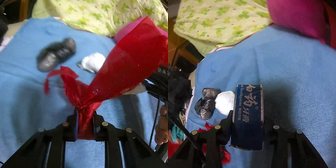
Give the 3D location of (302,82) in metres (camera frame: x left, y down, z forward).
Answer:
(-0.088, -0.004, 0.119)

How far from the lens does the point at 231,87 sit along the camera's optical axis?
22.5 cm

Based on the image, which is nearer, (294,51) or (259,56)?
(294,51)

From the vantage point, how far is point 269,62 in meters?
0.19

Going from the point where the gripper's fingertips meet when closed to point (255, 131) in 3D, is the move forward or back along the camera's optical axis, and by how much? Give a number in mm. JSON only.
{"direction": "back", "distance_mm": 46}

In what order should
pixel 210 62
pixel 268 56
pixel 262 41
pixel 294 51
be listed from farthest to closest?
pixel 210 62, pixel 262 41, pixel 268 56, pixel 294 51

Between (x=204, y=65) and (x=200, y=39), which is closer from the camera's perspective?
(x=204, y=65)

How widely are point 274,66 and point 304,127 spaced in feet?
0.46

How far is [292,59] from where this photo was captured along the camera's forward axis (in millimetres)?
157

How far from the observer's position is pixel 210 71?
0.42 m

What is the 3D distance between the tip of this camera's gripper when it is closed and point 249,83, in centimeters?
8.1

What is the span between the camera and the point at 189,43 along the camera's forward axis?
66.8 centimetres

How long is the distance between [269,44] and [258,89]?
195 millimetres

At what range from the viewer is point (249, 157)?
90 millimetres

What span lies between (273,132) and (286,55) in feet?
0.56

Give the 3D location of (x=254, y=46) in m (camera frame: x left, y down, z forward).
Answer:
(-0.012, -0.150, 0.293)

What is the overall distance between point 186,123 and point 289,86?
57.4cm

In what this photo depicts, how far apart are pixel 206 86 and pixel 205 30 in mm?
621

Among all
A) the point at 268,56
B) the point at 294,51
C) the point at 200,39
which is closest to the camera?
the point at 294,51

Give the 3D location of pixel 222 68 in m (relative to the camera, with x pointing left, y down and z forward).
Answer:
(0.137, -0.076, 0.350)

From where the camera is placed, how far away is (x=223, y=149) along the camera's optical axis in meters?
0.12

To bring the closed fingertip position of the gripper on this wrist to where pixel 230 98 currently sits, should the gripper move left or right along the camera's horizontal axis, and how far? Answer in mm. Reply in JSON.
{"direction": "left", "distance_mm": 35}

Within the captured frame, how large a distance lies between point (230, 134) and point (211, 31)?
81.4 cm

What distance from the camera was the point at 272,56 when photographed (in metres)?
0.20

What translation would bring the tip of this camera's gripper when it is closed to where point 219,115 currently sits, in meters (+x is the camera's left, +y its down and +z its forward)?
(0.080, 0.036, 0.066)

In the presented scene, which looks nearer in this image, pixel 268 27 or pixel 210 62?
pixel 268 27

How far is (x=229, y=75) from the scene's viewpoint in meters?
0.27
